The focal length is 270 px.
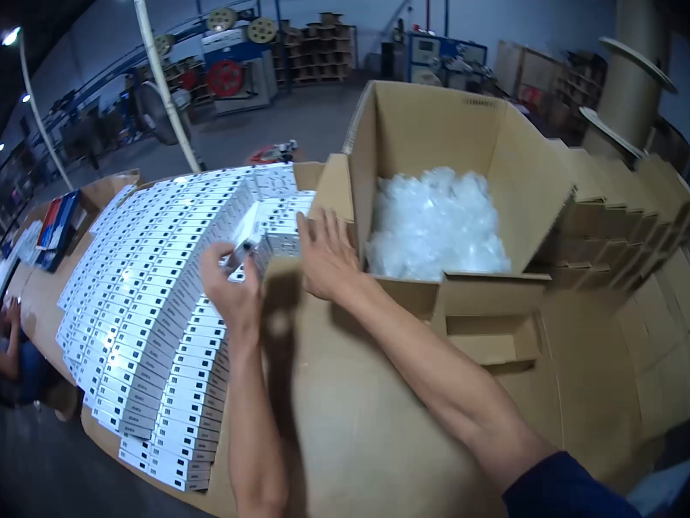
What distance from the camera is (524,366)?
38.9 cm

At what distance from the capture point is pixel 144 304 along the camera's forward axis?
1.251 feet

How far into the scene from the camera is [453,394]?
0.22 metres

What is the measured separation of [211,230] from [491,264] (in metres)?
0.58

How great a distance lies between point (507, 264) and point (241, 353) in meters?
0.48

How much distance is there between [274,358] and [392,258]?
30.5cm

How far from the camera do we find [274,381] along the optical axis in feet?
1.54

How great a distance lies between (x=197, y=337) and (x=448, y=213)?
1.825 ft

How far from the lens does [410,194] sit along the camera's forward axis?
1.945 feet

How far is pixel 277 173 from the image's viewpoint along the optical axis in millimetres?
630

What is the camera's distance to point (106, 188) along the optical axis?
2.586 ft

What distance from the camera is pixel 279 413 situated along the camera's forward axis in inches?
17.09

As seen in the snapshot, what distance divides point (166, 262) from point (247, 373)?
0.29 meters

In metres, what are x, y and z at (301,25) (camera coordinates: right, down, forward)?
(-0.933, -5.049, 4.030)

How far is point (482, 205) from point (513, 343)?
0.32 meters

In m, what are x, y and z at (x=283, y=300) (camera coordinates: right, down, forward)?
(-0.137, 0.092, 0.580)

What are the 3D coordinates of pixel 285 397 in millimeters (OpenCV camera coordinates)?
(-114, 264, 451)

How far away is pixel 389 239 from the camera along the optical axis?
1.686ft
